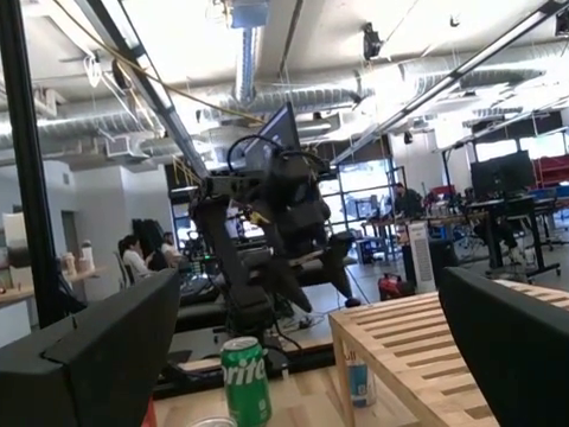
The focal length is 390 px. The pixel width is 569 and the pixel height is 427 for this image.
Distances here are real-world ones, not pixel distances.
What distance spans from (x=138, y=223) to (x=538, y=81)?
5640 mm

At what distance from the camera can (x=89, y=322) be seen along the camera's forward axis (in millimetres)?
72

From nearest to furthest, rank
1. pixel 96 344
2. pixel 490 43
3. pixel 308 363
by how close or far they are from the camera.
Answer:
pixel 96 344
pixel 308 363
pixel 490 43

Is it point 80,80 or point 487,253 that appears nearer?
point 80,80

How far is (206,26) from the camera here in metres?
3.451

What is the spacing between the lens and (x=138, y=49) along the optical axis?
322.8 centimetres

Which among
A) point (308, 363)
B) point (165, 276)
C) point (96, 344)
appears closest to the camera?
point (96, 344)

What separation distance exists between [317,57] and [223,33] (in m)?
1.152

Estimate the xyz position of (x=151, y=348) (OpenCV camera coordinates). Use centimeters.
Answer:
(-3.0, 3.1, 8.6)

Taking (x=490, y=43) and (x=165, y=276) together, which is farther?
(x=490, y=43)

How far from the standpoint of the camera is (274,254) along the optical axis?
55.7 cm

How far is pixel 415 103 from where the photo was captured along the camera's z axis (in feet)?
16.668

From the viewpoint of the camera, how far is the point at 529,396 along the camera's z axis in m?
0.075

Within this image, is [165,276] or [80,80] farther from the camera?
[80,80]

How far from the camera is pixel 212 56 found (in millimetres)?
3906

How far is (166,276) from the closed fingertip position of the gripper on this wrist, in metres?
0.041

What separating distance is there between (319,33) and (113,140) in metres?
3.014

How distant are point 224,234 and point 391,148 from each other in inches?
203.39

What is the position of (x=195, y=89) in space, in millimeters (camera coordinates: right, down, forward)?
(-1033, -1423, 4427)

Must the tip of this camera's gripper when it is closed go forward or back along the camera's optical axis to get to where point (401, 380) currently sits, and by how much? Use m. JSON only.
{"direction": "forward", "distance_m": 0.177}

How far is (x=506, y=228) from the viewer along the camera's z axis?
4.595 m

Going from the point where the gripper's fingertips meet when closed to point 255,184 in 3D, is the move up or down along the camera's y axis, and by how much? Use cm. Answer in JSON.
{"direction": "up", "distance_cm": 6.6}

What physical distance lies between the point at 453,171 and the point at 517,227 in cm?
122.1

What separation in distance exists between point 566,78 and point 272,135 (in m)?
5.371

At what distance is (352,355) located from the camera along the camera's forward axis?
0.571 meters

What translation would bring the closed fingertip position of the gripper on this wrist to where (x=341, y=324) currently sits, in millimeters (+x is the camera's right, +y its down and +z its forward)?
(58, 110, 343)

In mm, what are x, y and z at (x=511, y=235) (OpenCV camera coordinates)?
(2700, 263, 4608)
